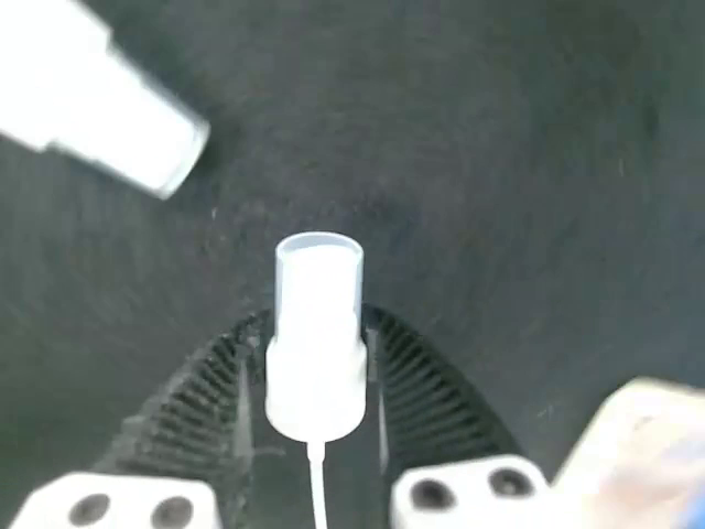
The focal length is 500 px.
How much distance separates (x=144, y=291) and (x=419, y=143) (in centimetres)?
8.0

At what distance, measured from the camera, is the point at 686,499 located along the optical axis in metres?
0.22

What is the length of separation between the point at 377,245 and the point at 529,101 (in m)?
0.06

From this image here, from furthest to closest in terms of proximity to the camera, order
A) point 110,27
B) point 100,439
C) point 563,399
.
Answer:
point 563,399
point 100,439
point 110,27

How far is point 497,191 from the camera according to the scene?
0.468ft

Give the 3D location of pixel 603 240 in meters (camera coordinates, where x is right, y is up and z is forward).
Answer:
(0.081, 0.005, 0.159)

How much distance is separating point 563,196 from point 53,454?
16.1cm

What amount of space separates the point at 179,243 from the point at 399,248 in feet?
0.19

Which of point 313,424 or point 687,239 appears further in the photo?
point 687,239

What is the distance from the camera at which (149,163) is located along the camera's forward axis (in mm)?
108

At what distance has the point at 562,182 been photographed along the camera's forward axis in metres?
0.15

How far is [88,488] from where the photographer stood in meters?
0.08

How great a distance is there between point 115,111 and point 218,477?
0.07 m

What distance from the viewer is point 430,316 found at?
6.00 inches

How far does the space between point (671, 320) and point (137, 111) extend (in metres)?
0.18

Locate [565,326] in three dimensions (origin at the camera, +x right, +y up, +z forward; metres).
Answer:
(0.073, -0.023, 0.167)

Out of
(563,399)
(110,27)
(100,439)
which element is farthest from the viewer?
(563,399)

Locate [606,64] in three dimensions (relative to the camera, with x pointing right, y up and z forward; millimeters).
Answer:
(71, 53, 137)

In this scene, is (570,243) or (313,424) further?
(570,243)

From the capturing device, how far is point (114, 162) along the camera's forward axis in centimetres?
10.6

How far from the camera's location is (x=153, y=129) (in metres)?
0.10

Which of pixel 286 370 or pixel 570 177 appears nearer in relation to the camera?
pixel 286 370

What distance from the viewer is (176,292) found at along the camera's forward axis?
5.08 inches
